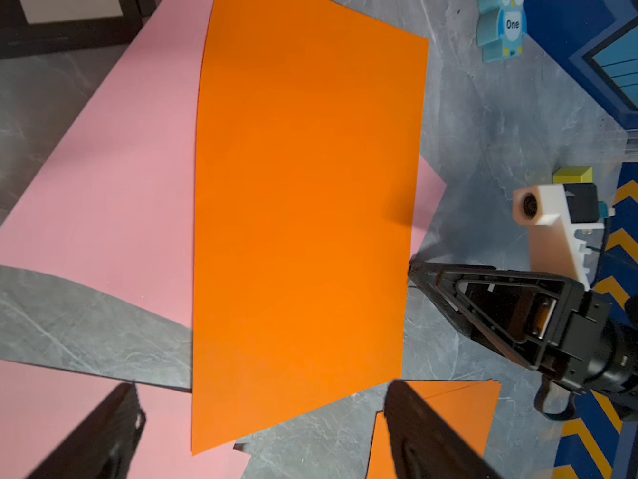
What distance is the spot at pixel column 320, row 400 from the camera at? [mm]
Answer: 286 mm
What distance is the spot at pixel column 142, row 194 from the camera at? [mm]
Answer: 170 mm
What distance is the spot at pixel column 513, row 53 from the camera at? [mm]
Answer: 345 mm
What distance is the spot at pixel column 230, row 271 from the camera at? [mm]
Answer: 213 mm
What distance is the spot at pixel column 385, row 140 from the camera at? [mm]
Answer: 283 mm
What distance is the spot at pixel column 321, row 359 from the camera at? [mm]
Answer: 279 mm
